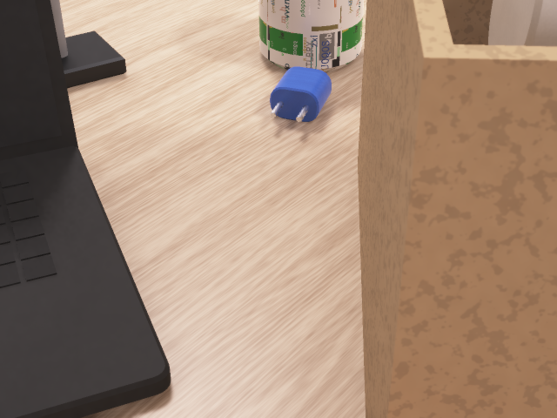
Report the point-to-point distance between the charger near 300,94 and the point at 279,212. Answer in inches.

4.5

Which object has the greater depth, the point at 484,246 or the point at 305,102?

point at 305,102

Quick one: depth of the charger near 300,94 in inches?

23.8

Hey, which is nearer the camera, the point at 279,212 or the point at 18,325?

point at 18,325

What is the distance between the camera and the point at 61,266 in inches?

18.4

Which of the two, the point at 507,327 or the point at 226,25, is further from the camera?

point at 226,25

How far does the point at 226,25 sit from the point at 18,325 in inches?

15.8

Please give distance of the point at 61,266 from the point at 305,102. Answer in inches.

8.8

